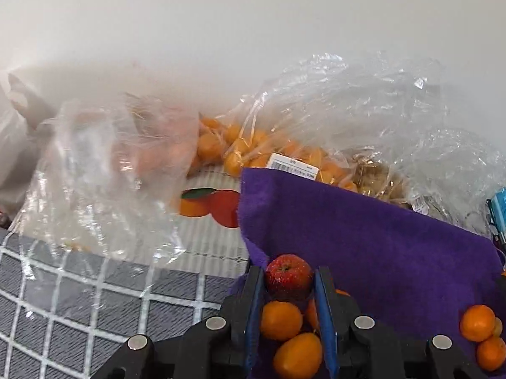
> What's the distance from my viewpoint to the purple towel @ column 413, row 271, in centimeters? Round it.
Around 26 cm.
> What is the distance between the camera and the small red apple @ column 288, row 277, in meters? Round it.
Somewhere near 0.11 m.
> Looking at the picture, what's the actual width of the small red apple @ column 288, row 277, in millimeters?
About 21 mm across.
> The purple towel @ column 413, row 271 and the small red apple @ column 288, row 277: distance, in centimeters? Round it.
Estimated: 21 cm.
